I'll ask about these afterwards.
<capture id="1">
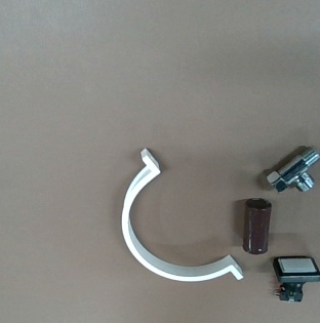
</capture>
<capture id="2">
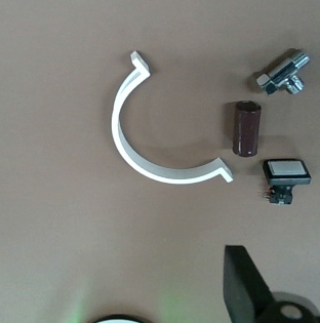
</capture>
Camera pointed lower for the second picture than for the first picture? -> yes
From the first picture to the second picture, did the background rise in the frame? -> yes
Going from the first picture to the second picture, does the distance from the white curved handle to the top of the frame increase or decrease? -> decrease
